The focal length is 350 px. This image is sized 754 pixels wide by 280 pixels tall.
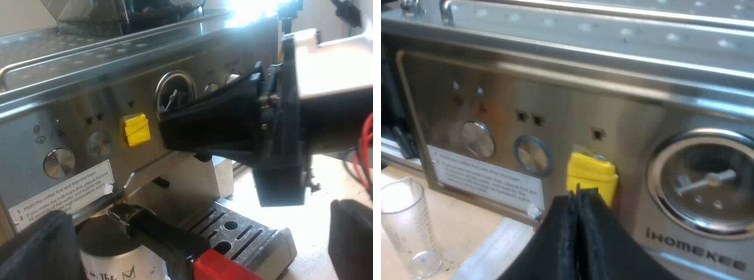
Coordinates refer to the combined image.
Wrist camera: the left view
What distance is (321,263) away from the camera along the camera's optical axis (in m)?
0.470

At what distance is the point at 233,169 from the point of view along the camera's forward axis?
686mm

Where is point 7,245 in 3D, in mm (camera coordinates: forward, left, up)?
(93, 48, -25)

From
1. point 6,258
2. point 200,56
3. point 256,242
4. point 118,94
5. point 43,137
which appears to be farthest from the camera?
point 256,242

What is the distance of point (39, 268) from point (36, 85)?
131mm

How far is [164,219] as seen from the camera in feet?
1.531

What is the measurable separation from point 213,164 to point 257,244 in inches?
6.88

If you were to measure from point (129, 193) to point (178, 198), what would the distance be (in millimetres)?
216

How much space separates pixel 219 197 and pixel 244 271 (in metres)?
0.305

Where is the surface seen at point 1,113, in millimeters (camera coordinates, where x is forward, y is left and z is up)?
(188, 100, 19)

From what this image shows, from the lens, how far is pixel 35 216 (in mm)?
215

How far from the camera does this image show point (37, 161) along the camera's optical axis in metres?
0.208

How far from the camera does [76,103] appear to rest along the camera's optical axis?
0.715 feet

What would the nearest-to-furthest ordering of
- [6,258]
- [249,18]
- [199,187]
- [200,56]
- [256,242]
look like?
[6,258], [200,56], [249,18], [256,242], [199,187]

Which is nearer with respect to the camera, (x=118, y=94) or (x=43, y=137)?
(x=43, y=137)

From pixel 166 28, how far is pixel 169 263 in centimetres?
18.5

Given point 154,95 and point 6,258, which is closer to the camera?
point 6,258

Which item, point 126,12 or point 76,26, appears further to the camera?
point 76,26

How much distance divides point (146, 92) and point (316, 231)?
0.380 meters

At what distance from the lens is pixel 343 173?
653mm

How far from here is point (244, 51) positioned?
33.7 cm

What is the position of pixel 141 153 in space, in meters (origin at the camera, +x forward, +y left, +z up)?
(0.267, 0.038, -0.003)

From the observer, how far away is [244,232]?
45.3 cm
